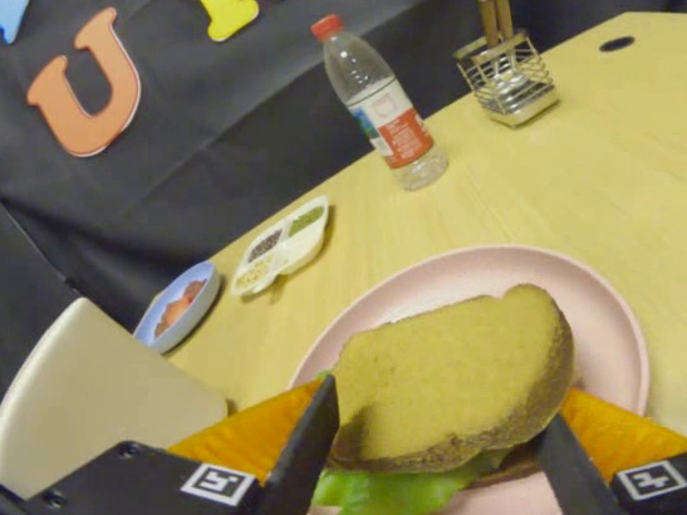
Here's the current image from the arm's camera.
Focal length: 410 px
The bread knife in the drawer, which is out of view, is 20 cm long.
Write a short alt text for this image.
A gripper holds a slice of bread over lettuce on a pink plate at a light wooden table.
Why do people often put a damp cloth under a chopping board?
It stops the board from sliding around while they cut.
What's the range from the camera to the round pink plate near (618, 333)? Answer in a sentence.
Seen from the camera, the round pink plate near (618, 333) lies at a depth of 6 in.
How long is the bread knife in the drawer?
The bread knife is 20 cm long.
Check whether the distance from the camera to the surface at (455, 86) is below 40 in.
yes
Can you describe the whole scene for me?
A gripper with orange pads is at a sandwich with lettuce on a pink plate, on a light wooden table. Around it are a clear bottle, a wire holder with utensils, a white divided dish and a small blue bowl. Behind the table is a dark cloth with colourful letter shapes on it.
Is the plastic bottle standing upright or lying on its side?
The bottle is standing upright on the table.
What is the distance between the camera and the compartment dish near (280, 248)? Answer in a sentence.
The scene depth at the compartment dish near (280, 248) is 21 in.
